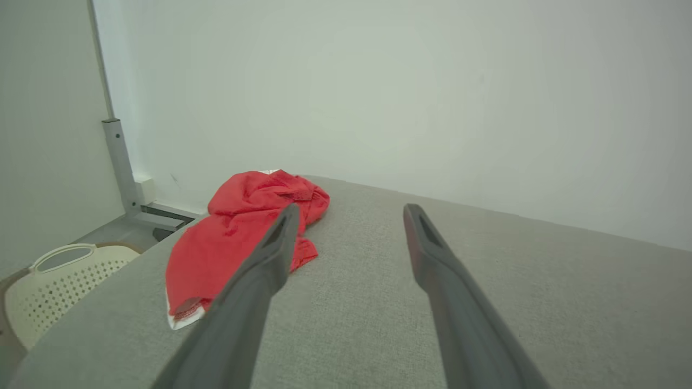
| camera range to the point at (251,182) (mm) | 371 |
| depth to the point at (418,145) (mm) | 643 |
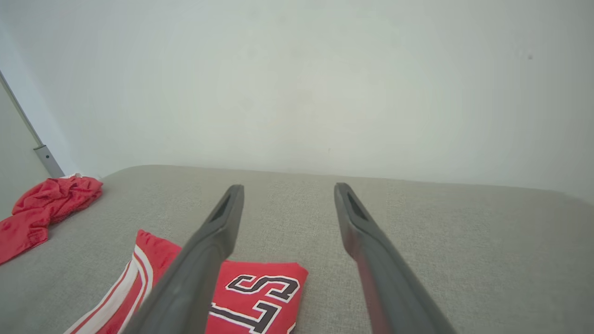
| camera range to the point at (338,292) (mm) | 238 |
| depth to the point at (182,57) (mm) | 586 |
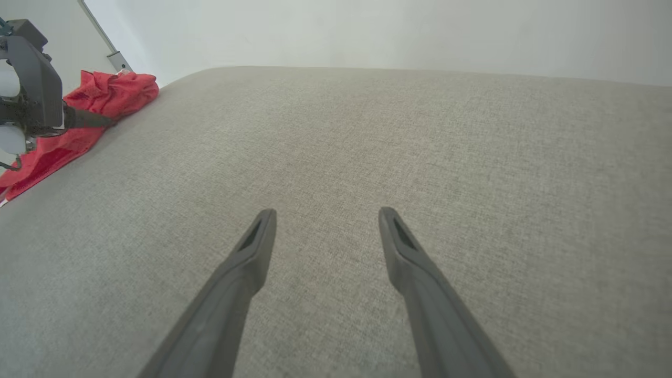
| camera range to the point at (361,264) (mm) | 125 |
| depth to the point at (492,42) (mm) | 356 |
